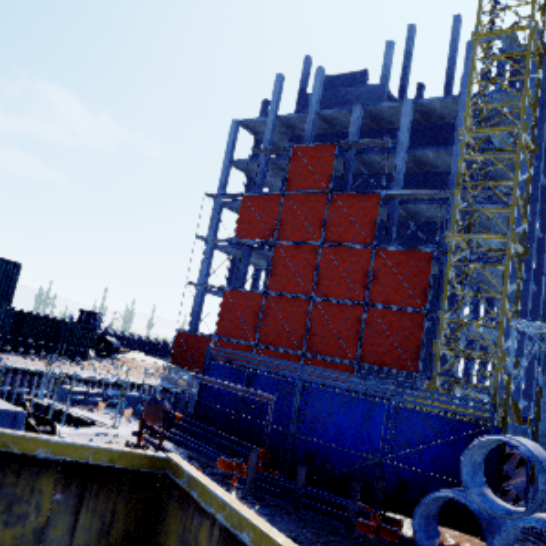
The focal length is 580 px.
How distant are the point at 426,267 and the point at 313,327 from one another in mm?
8684

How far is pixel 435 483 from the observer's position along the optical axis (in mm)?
11988

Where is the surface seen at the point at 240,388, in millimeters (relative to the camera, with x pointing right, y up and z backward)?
(-958, -2808, -14880)

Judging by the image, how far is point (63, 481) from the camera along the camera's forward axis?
14.7 ft

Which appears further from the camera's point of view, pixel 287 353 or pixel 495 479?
pixel 287 353

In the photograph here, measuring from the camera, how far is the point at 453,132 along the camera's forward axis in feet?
155

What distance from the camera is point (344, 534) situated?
11.0m

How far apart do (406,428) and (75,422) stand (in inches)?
363

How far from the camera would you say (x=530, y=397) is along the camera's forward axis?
44.5m

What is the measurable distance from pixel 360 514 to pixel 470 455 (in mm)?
2155

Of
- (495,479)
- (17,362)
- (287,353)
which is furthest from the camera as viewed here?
(287,353)

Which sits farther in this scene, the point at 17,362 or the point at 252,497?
the point at 17,362

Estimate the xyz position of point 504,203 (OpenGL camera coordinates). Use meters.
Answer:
(14.41, 4.69, -40.26)

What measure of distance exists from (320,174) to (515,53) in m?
18.7

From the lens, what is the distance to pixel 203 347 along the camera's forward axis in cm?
4699

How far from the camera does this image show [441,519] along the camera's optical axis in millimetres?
11838

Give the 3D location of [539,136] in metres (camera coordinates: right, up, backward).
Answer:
(18.11, 9.83, -43.82)

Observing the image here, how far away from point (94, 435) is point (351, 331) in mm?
28583

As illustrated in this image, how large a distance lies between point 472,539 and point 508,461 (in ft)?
16.1

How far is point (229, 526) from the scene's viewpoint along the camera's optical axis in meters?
3.68

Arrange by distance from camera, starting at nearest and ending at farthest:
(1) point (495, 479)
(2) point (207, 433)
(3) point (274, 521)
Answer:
(3) point (274, 521)
(1) point (495, 479)
(2) point (207, 433)

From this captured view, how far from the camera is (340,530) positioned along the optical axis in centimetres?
1114

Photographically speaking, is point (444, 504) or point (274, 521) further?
point (444, 504)
